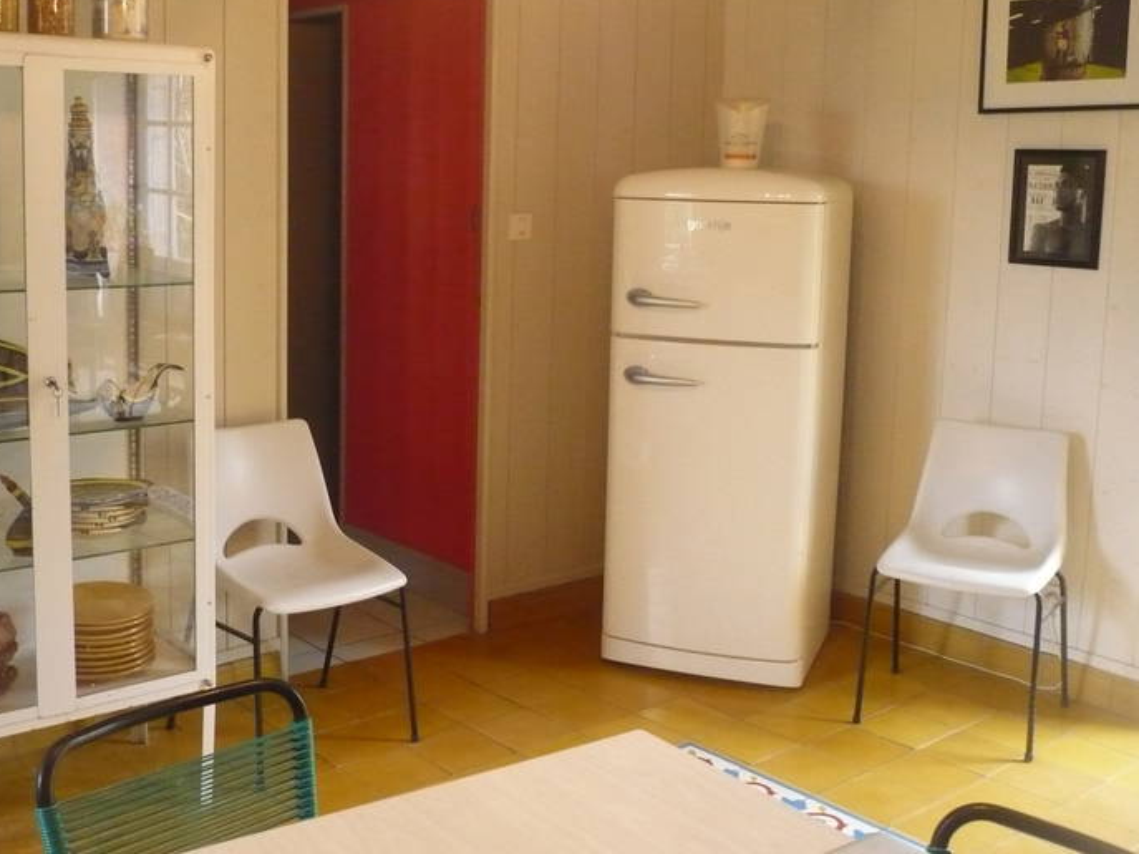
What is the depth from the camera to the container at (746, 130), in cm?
401.9
